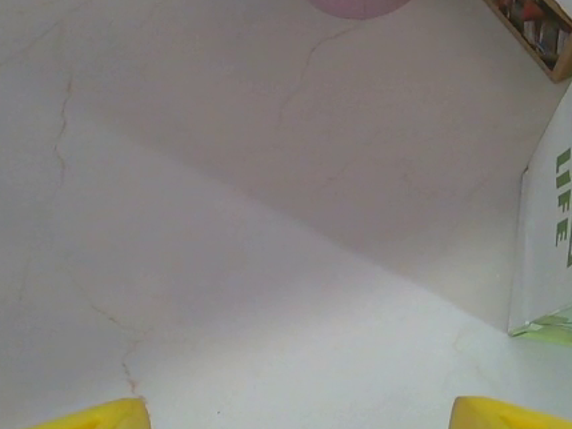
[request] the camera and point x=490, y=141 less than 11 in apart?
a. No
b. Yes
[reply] a.
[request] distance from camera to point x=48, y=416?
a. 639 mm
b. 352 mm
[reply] b.
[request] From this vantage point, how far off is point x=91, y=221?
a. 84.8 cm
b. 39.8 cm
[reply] b.
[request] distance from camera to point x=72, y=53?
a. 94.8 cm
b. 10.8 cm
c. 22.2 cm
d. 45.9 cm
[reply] d.
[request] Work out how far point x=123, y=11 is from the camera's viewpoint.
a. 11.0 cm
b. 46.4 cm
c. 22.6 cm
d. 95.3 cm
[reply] b.
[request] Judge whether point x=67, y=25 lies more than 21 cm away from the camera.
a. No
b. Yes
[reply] b.
